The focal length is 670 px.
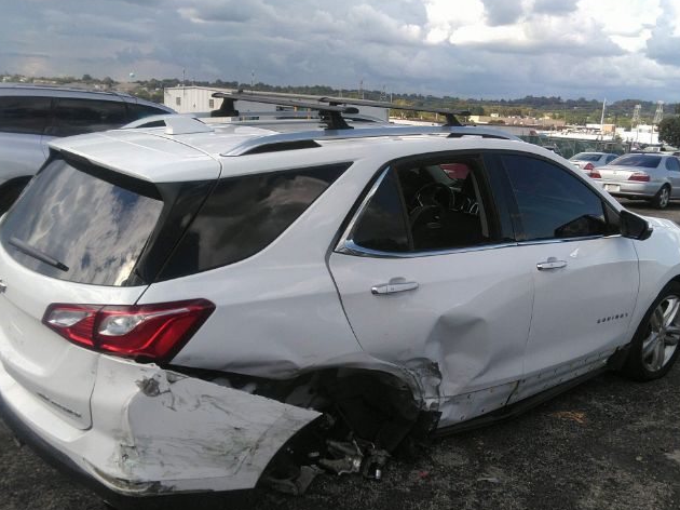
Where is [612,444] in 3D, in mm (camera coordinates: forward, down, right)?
(3744, 1066, 1535)

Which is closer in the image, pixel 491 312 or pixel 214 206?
pixel 214 206

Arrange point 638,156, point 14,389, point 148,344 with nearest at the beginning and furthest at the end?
point 148,344
point 14,389
point 638,156

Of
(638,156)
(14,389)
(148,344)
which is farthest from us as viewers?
(638,156)

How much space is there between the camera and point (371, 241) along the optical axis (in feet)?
9.39

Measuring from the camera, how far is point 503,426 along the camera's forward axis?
387 cm

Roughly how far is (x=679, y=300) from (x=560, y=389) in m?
1.49

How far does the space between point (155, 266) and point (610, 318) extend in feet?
9.47

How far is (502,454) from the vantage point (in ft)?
11.6

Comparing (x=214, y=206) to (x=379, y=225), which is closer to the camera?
(x=214, y=206)

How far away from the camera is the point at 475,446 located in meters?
3.61

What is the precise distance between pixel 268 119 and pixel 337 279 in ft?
4.78

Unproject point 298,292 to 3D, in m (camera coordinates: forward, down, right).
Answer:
(2.56, 0.14, -0.16)

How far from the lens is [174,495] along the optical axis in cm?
232

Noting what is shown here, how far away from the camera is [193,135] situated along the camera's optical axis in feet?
9.95

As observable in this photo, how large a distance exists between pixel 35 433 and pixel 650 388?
3875 mm

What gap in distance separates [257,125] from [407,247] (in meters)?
1.01

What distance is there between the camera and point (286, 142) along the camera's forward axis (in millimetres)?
2831

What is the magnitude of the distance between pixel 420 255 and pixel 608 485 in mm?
1525

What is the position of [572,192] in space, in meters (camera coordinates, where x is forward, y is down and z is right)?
(3.95, -0.37, 1.38)

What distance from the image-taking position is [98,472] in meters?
2.30

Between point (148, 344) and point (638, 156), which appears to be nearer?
point (148, 344)

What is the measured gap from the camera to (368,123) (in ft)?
12.8
